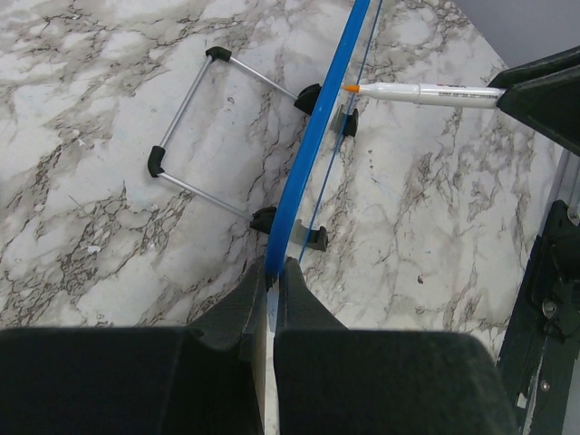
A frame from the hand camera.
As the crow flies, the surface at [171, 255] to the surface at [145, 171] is 7.3cm.
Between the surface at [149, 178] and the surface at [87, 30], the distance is 14.3cm.
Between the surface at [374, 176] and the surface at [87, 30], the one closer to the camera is the surface at [87, 30].
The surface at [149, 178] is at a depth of 29.3cm.
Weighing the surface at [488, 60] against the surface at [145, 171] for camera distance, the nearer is the surface at [145, 171].
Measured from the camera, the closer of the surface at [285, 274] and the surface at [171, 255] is the surface at [285, 274].
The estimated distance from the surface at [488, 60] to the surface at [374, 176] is 36.0cm.
